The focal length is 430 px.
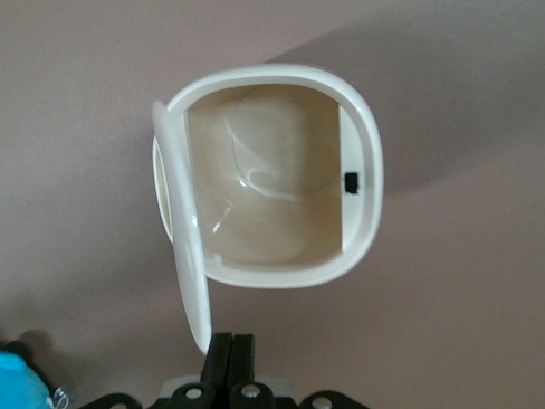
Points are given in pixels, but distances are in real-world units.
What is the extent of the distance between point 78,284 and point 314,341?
259 mm

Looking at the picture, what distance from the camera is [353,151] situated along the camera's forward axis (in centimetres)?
23.3

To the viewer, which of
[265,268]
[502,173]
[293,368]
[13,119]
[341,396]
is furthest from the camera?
[293,368]

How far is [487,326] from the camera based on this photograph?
405 mm

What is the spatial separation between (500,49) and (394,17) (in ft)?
0.273

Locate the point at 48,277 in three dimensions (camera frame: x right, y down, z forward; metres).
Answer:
(-0.246, 0.080, 0.466)

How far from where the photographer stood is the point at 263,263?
0.275 metres

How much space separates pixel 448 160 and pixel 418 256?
0.091 meters

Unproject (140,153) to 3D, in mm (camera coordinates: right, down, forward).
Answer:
(-124, -48, 398)

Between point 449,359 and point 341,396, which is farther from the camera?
point 449,359

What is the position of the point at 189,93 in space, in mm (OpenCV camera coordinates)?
(-45, -60, 231)

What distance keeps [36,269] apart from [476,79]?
46.9cm

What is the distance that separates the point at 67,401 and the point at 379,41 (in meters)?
0.534

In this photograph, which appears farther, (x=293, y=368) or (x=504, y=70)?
(x=293, y=368)

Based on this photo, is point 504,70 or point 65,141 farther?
point 65,141

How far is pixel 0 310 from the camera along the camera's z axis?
49.4cm

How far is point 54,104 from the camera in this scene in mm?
393

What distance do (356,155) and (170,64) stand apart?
0.208m

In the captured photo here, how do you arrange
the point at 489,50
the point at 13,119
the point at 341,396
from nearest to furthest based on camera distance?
the point at 341,396 → the point at 489,50 → the point at 13,119

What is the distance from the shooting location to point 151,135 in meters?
0.390

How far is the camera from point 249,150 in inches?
14.27

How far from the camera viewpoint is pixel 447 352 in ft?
1.380

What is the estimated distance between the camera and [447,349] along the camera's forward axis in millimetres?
420
